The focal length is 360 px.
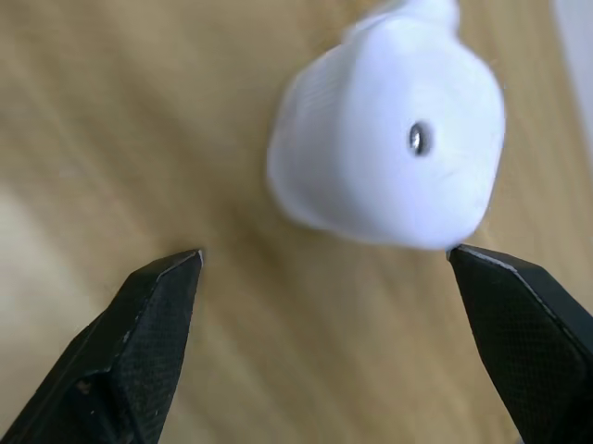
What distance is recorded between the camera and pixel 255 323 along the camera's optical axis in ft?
0.37

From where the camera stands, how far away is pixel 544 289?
6.9cm

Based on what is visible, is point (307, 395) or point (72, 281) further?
point (307, 395)

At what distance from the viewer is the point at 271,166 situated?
4.28 inches

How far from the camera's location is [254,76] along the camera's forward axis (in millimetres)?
107

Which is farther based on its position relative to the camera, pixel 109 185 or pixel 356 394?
pixel 356 394

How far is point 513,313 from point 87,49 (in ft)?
0.38

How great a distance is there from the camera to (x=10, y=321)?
0.276 ft

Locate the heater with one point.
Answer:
(389, 157)

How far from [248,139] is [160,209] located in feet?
0.11

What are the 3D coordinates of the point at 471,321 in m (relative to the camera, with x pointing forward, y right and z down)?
(0.095, 0.046, 0.026)

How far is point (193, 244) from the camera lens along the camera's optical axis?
0.332ft

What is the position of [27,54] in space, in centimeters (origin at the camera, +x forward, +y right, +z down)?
(8.0, -6.2, -3.9)

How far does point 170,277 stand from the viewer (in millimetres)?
79

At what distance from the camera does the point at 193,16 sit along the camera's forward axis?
0.320ft

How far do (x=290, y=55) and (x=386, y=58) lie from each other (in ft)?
0.15

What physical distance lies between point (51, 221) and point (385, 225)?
0.08 meters

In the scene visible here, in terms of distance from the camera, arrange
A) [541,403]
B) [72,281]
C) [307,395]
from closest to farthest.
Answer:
[541,403] < [72,281] < [307,395]
